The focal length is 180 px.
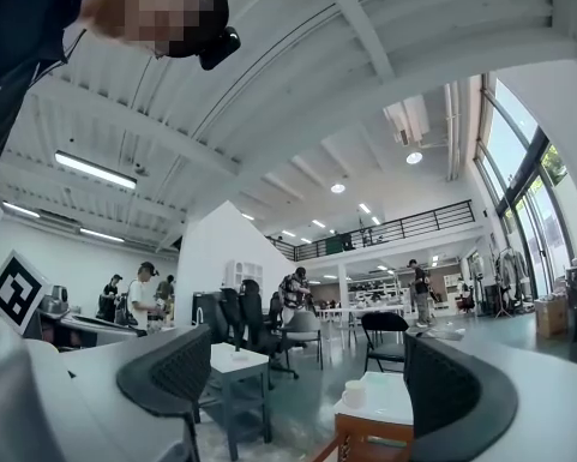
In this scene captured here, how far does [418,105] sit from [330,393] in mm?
5747

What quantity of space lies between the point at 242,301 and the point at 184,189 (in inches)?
77.70

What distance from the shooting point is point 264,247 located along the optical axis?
5.08 meters

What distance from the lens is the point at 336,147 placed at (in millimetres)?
5553

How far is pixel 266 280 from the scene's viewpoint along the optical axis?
474.7 cm

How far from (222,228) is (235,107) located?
2.85m

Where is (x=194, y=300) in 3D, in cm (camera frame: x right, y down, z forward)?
(-152.0, 110.2, 265.5)

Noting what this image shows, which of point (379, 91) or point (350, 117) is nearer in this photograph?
point (379, 91)

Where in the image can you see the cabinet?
(379,459)

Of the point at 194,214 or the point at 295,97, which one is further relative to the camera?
the point at 194,214

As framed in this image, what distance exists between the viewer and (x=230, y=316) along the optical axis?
2155 mm

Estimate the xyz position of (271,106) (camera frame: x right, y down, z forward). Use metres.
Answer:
(-0.165, -1.134, 1.482)

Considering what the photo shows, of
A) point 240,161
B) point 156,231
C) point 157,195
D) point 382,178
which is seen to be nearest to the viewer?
point 240,161

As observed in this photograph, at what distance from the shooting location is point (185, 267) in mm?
2833

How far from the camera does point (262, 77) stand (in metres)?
1.23

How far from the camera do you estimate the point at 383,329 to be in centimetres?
127.4

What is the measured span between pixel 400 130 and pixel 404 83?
415.2 cm

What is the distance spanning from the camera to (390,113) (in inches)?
145.81
